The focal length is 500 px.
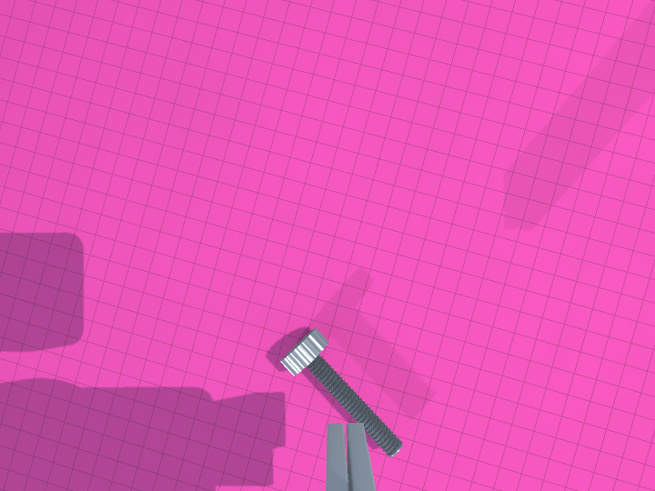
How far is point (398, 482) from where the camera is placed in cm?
20.5

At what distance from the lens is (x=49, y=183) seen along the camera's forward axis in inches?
8.50

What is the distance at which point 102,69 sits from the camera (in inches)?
8.46

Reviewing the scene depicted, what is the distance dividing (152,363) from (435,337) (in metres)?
0.119

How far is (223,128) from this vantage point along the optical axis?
21.1 centimetres

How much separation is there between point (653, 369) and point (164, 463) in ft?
0.667

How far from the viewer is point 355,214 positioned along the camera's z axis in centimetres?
20.7

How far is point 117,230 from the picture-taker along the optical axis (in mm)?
214

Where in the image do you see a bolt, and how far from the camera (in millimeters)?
[339, 389], 194 millimeters

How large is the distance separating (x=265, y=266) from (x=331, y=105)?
73 mm

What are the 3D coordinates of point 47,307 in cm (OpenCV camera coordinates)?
(-12.0, 2.7, 21.5)

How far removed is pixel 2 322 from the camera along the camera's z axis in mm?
216

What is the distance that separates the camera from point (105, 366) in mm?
213

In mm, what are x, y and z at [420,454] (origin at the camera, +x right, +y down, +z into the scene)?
(38, 85, 205)

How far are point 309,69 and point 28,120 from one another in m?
0.123
